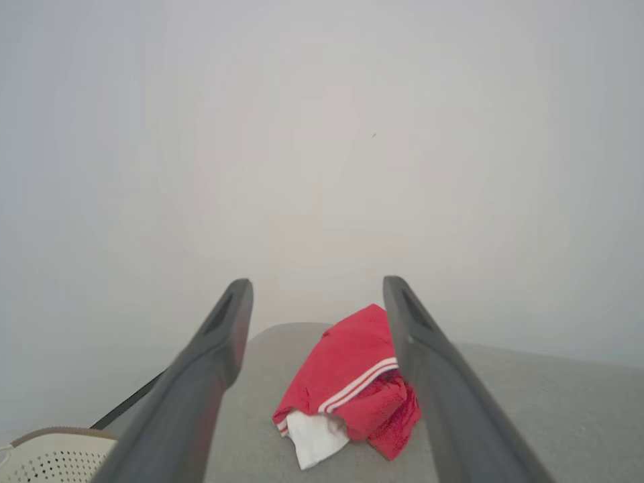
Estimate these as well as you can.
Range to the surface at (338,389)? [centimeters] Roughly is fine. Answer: Roughly 33 centimeters from the viewpoint.
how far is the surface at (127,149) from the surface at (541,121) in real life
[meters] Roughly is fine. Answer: Roughly 0.76 meters in a straight line.
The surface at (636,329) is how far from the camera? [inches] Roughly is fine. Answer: About 24 inches from the camera.
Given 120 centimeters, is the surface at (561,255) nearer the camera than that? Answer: yes
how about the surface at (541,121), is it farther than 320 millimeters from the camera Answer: yes
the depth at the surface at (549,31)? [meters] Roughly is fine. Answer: I'd say 0.51 meters.
